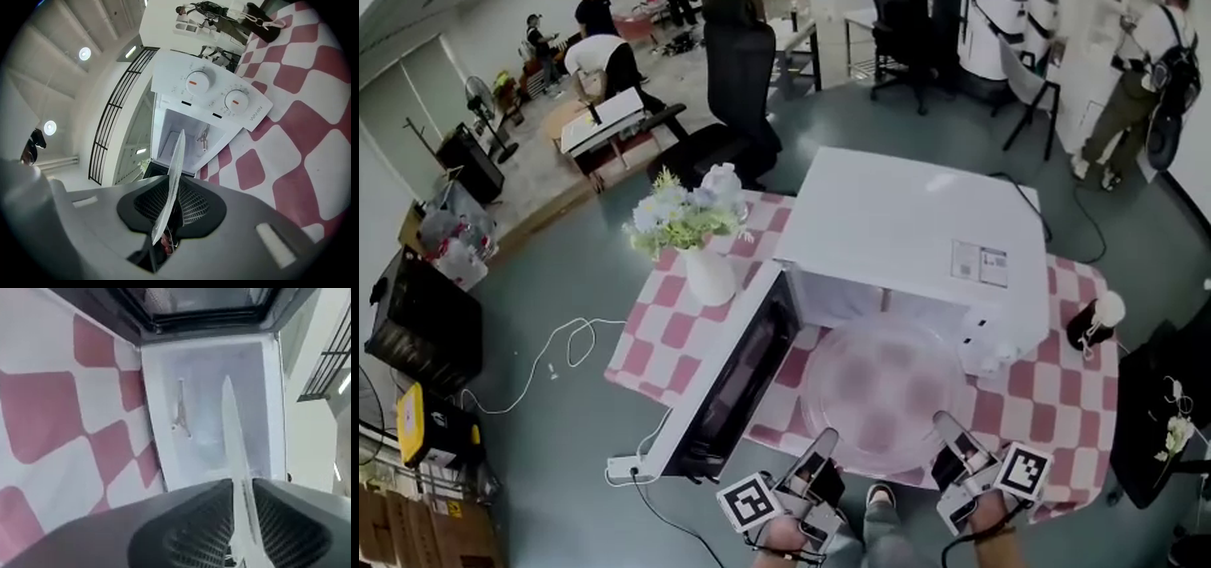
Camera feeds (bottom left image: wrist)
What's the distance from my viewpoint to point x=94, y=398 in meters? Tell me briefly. Around 0.22 m.
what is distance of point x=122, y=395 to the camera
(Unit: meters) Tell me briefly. Maybe 0.28 m.
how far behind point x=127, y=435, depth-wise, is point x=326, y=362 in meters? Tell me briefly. About 2.15 m further away.
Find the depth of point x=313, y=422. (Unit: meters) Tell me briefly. Somewhere near 2.98 m.
